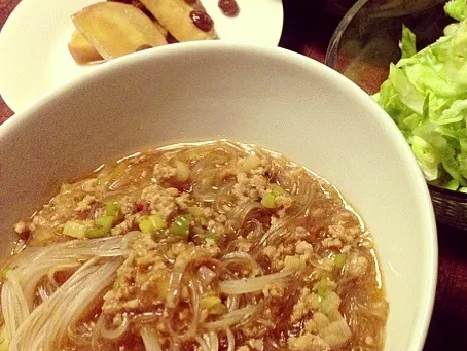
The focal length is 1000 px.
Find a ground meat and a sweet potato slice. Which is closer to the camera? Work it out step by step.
Ground meat: at (328, 329), depth ≈ 32.6 cm
Sweet potato slice: at (116, 29), depth ≈ 46.7 cm
Compare the depths: 32.6 < 46.7
Closer: ground meat
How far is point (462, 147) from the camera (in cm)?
41.1
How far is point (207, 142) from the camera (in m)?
0.364
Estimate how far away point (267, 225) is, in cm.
34.7
